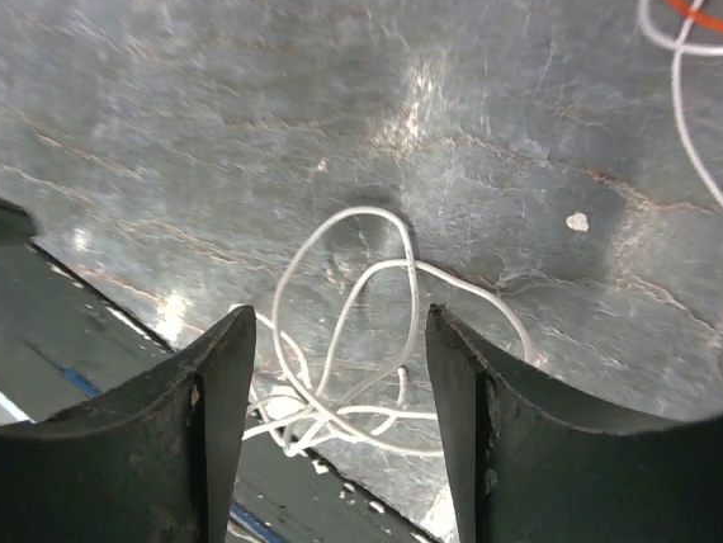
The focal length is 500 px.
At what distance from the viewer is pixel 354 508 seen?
0.235m

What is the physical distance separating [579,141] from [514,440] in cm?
12.1

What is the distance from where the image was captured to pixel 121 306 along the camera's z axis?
0.266m

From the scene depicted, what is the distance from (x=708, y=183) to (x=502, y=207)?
6.1 cm

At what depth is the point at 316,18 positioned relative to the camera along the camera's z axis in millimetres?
187

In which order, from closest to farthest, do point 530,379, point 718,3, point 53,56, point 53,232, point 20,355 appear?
point 530,379 → point 718,3 → point 53,56 → point 53,232 → point 20,355

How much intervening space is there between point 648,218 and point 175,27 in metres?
0.203

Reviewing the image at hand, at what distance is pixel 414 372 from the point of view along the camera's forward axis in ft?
0.678

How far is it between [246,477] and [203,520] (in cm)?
17.8

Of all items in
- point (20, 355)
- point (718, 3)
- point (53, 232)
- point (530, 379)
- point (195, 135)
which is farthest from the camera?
point (20, 355)

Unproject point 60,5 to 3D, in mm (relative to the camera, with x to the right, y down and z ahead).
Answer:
(-148, -131, 234)

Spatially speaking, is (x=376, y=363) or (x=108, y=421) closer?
(x=108, y=421)

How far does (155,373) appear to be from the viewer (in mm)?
95

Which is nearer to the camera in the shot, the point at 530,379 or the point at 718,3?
the point at 530,379

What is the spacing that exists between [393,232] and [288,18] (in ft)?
0.308

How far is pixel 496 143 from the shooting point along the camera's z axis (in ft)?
0.567

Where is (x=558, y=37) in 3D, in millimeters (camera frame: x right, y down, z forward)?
(63, -75, 158)

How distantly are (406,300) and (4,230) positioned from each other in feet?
0.466

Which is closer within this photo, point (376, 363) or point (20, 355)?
point (376, 363)

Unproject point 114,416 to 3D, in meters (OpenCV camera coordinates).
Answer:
(-0.037, 0.022, 0.073)

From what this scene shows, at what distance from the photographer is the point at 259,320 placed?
0.760 ft

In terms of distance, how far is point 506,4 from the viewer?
0.161 meters

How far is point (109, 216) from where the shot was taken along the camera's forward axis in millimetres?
254
